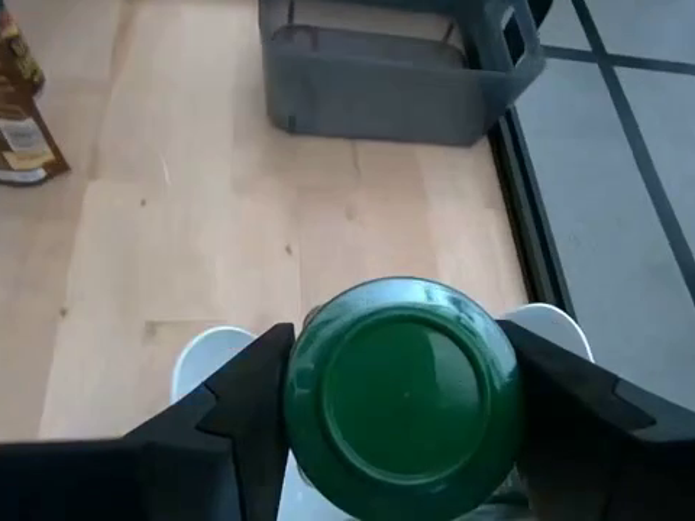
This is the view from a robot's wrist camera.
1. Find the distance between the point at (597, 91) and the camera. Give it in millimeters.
The distance from the camera to the point at (597, 91) is 1898mm.
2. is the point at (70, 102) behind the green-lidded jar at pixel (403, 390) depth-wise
Yes.
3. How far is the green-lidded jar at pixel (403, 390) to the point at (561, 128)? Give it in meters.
The distance of the green-lidded jar at pixel (403, 390) from the point at (561, 128) is about 1.920m.
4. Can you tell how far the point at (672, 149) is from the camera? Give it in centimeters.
The range from the camera to the point at (672, 149) is 182.6cm.
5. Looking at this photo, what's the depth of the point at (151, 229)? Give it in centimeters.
The range from the camera to the point at (151, 229) is 30.4cm.
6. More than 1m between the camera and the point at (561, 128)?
Yes.
